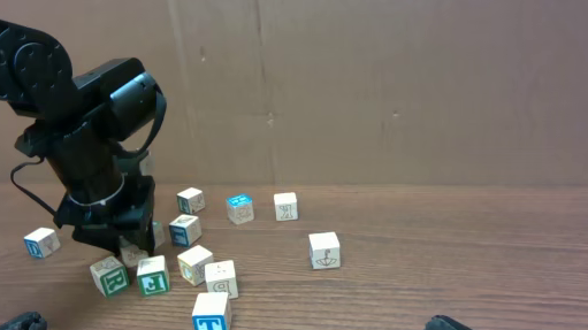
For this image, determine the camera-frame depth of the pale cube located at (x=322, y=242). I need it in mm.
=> 411 mm
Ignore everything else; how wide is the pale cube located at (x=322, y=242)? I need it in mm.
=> 32 mm
